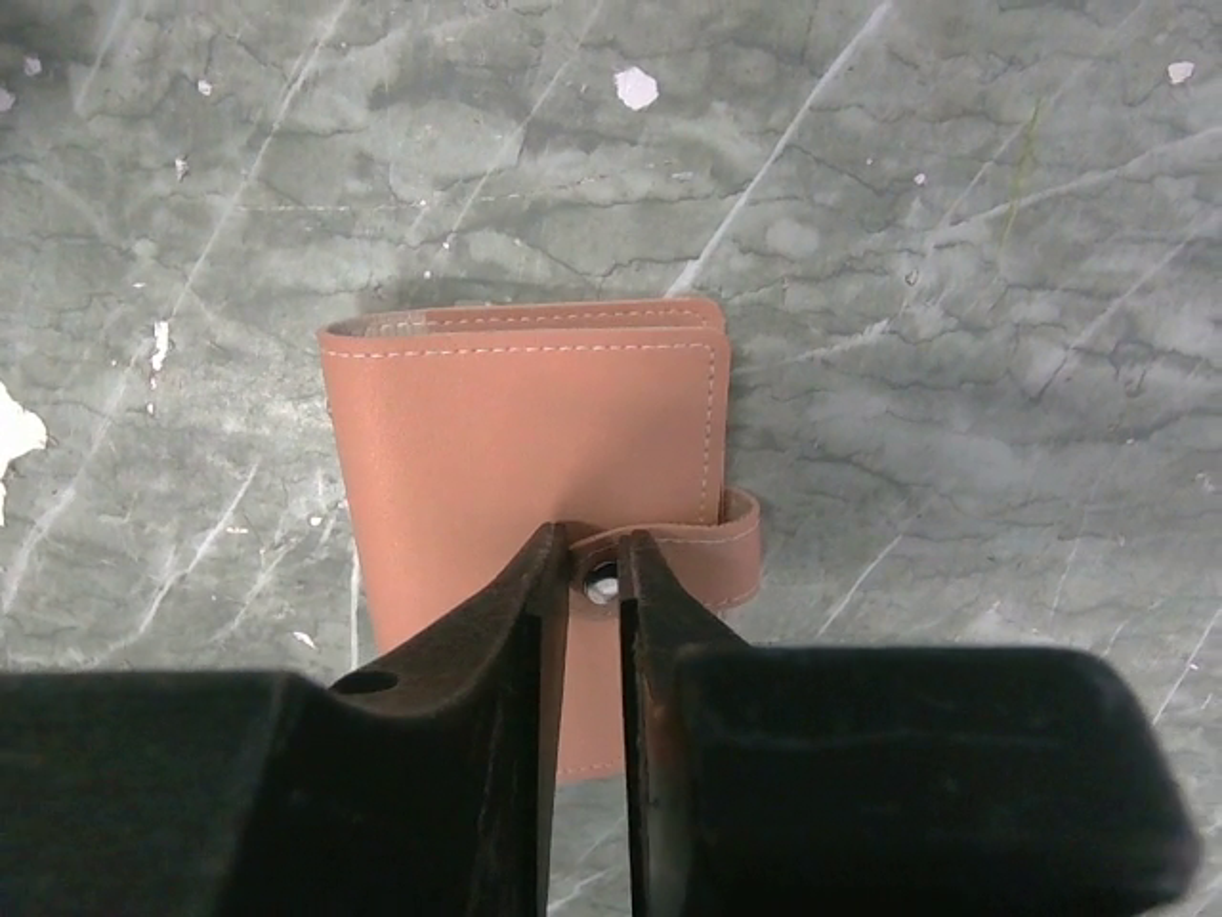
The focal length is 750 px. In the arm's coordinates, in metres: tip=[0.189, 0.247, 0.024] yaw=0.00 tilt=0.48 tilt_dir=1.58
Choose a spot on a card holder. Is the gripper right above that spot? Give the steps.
Card holder: at (489, 421)
Where the gripper would land: (610, 531)
Offset right in the image ≈ -0.022 m
Offset up in the image ≈ 0.025 m
Image right, in the arm's axes = (cos(yaw), sin(yaw)) = (cos(0.00), sin(0.00)) = (1.000, 0.000)
Image up, in the arm's axes = (-sin(yaw), cos(yaw)) = (0.000, 1.000)
Move = offset right * image right + offset up * image up = -0.022 * (1.000, 0.000) + 0.025 * (0.000, 1.000) = (-0.022, 0.025) m
Target = tip + move = (0.189, 0.247) + (-0.022, 0.025) = (0.167, 0.272) m
Length of the move = sqrt((-0.022)^2 + 0.025^2) = 0.033 m
Lined up (within 0.02 m)? 0.033 >= 0.02, so no
